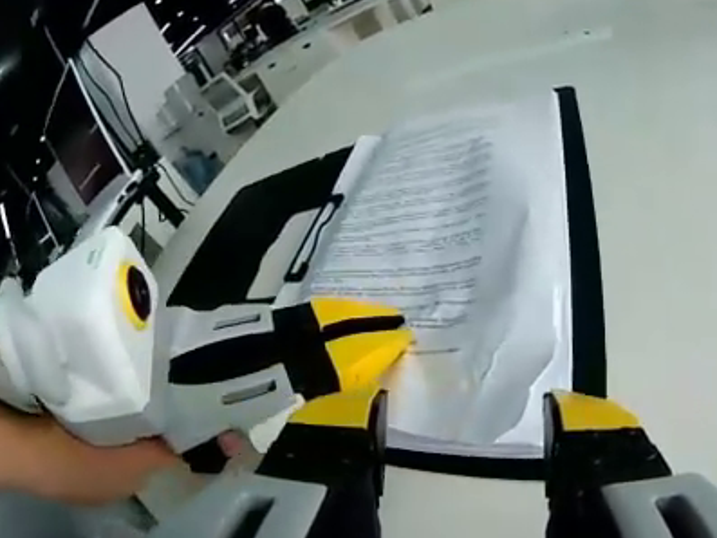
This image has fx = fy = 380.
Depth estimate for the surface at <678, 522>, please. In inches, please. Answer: 1.5 in
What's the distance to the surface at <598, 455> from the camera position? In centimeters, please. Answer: 6.5 cm
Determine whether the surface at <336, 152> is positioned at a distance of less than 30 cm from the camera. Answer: No
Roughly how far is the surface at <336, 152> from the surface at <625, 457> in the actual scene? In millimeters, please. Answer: 437 mm
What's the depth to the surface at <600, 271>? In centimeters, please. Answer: 16.2 cm
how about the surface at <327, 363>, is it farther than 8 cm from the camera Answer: Yes
